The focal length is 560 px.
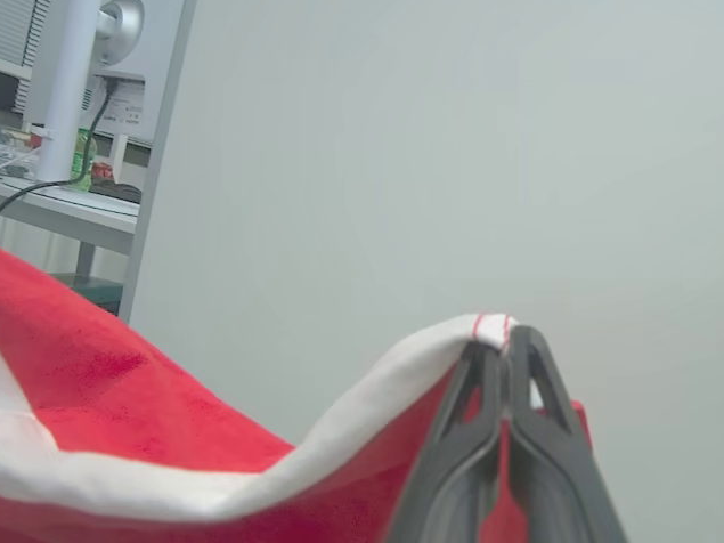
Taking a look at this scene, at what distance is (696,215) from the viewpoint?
0.451m

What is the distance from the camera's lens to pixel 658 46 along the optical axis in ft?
1.538

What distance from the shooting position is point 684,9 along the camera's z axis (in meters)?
0.459

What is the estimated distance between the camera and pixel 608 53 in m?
0.492

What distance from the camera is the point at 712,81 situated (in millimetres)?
443

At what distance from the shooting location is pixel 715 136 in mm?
442

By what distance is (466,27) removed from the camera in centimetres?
56.8

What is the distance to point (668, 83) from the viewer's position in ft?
1.517

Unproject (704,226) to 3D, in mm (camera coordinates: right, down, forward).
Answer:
(300, -42, 448)

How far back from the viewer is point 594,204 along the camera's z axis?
49.8 cm

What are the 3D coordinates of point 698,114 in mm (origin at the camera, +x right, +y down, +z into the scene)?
(293, -141, 448)
